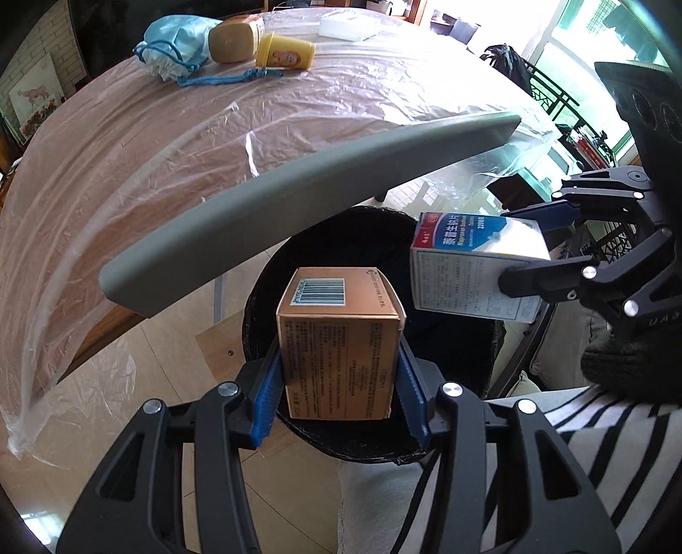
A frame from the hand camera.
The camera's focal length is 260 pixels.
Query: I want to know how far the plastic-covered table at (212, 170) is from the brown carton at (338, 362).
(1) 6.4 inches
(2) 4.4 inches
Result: 2
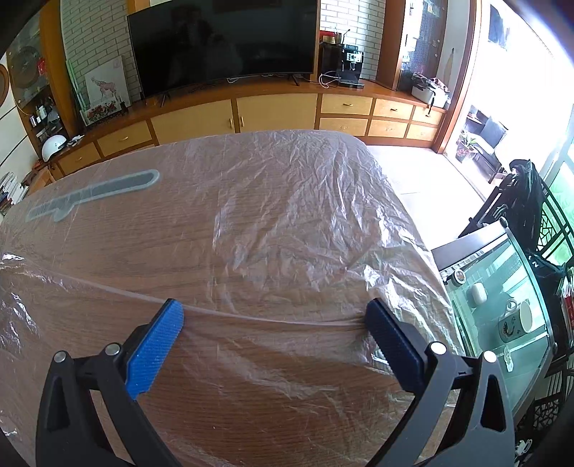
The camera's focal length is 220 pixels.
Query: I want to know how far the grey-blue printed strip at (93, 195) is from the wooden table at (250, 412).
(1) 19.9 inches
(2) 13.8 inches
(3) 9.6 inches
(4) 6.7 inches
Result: 3
